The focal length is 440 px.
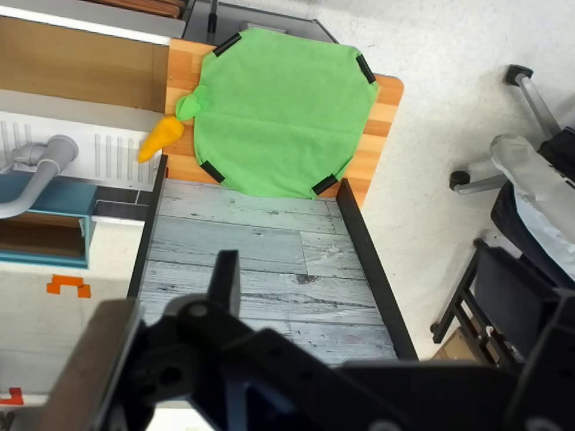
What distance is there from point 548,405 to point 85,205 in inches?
29.23

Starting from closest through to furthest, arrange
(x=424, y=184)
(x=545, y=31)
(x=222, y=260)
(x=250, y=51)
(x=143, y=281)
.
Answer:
(x=222, y=260) < (x=143, y=281) < (x=250, y=51) < (x=545, y=31) < (x=424, y=184)

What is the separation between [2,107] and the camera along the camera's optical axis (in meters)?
0.745

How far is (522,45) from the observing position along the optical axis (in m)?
1.276

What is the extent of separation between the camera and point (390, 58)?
127.1cm

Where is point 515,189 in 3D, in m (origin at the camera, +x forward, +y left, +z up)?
(0.977, -0.506, 0.058)

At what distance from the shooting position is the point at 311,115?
76.6 centimetres

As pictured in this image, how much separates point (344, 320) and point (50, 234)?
507mm

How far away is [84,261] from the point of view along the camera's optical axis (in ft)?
2.362

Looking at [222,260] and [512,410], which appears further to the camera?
[222,260]

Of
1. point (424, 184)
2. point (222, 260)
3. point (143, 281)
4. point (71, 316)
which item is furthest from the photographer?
point (71, 316)

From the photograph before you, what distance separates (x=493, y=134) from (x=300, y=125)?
920 mm

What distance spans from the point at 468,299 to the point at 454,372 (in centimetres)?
178.2

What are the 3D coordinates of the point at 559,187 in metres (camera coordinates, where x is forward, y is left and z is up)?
(0.931, -0.576, 0.059)

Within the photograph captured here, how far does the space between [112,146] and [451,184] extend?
3.705 ft

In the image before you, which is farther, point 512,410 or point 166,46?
point 166,46

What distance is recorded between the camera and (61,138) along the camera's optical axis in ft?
2.492

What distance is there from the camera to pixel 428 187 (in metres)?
1.521

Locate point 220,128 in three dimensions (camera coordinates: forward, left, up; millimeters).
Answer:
(764, 117, 152)

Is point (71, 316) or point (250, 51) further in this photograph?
point (71, 316)

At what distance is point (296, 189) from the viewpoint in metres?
0.838

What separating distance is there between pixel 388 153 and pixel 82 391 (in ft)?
4.668

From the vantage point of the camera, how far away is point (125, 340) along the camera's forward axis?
3.92 inches
